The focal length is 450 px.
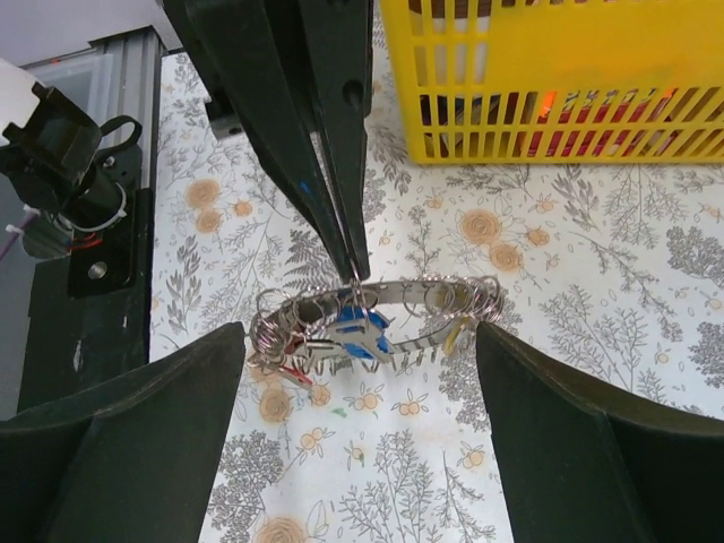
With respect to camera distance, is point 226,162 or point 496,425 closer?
point 496,425

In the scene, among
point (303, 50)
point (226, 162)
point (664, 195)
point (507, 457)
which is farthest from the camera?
point (226, 162)

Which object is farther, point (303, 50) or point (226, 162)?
point (226, 162)

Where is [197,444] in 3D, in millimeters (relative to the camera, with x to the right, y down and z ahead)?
(-41, 41, 109)

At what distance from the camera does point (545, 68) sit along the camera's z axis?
338 millimetres

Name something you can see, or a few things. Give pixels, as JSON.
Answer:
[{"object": "keyring", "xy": [453, 296]}, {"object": "yellow tag", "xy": [454, 338]}, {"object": "red key", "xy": [289, 379]}]

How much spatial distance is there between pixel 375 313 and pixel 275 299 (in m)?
0.236

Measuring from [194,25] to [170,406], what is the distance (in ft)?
0.357

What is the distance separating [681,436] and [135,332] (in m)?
0.460

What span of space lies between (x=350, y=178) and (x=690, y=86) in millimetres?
331

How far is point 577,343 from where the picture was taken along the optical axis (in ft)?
1.236

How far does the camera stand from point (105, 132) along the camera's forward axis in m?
0.459

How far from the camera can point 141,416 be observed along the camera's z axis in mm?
82

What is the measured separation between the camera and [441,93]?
373 mm

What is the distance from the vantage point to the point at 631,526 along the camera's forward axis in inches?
2.60

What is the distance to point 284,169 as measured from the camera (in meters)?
0.167

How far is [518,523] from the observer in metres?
0.109

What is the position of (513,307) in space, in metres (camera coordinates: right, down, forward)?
(0.135, 0.027, 0.398)
